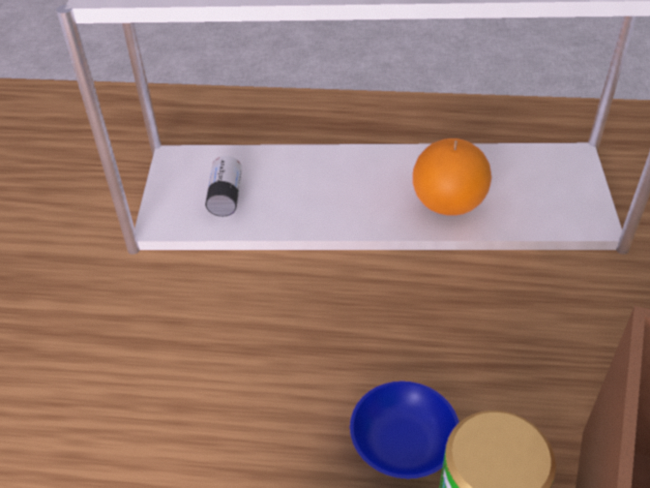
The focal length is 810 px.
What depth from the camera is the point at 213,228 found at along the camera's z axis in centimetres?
84.1

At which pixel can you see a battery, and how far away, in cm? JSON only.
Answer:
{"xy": [223, 186], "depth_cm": 83.8}

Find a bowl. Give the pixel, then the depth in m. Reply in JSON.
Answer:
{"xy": [402, 429], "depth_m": 0.685}

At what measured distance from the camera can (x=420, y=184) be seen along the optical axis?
0.814 m

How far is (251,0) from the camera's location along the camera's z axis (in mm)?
638

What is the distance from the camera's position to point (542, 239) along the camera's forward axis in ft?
2.689

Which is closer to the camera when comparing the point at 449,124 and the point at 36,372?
the point at 36,372

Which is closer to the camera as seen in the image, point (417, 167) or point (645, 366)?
point (645, 366)

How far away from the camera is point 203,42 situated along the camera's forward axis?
2.263 m

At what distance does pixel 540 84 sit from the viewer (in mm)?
2087

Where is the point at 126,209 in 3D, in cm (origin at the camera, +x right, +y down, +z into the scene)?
(-19.6, -3.4, 79.3)

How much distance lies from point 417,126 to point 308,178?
166 mm

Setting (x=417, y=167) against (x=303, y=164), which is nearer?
(x=417, y=167)

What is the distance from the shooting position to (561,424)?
0.689 meters

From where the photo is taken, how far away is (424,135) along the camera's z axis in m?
0.958

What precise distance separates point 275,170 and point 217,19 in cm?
27.9

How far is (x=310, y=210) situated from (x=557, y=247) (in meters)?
0.258

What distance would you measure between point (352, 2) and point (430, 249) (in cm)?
29.2

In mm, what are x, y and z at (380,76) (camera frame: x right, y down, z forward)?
(147, -440, 2128)
